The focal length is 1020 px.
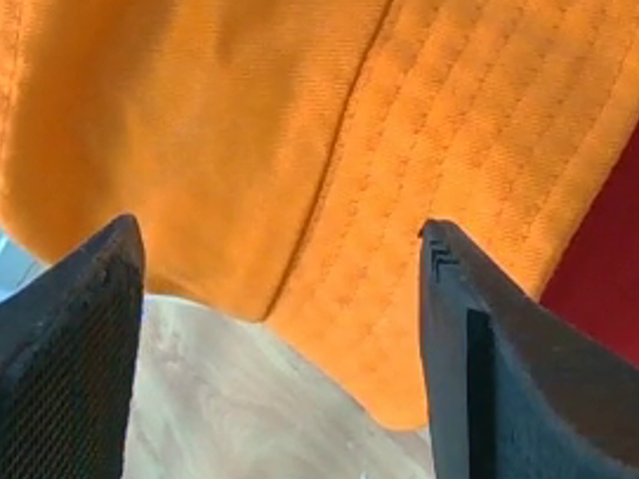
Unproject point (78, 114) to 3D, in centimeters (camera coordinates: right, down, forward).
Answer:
(-5.2, -2.7, 21.7)

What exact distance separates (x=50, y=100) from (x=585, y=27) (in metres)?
0.110

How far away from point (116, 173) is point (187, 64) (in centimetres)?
3.5

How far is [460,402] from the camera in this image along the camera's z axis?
0.354 ft

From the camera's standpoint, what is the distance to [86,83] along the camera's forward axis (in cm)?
21.3

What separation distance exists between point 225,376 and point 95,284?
0.681 m

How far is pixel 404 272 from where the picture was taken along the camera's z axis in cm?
21.1

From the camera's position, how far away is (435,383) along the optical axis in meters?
0.130

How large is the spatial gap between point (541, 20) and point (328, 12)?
4.1 centimetres

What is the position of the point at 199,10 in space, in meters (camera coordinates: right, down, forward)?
(-0.024, -0.046, 0.201)

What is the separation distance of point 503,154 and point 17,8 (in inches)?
3.95

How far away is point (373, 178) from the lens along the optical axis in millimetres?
204

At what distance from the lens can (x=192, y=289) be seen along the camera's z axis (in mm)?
243

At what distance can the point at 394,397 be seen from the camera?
24.6cm

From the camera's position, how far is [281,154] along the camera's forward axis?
210mm

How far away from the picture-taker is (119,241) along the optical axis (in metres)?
0.131

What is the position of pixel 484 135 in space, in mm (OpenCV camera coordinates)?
(32, -20, 193)

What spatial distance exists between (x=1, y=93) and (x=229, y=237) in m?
0.058
